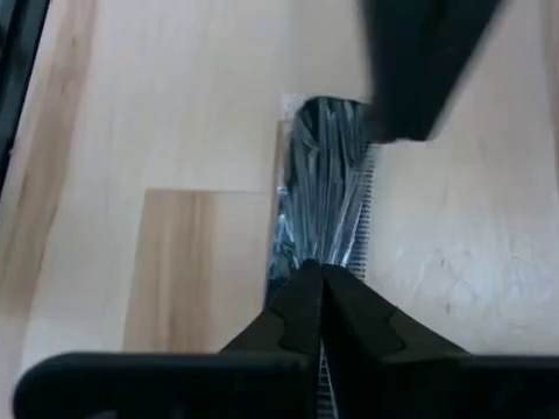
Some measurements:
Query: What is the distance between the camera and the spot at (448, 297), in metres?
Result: Estimated at 0.106 metres.
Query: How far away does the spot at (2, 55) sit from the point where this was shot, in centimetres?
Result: The depth is 14.7 centimetres.
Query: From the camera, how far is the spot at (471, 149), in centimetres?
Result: I'd estimate 11.5 centimetres.
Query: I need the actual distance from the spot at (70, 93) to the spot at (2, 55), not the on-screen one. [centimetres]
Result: Around 3.6 centimetres.
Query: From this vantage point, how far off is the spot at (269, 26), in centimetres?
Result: Depth: 13.5 centimetres.
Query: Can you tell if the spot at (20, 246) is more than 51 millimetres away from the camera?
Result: yes
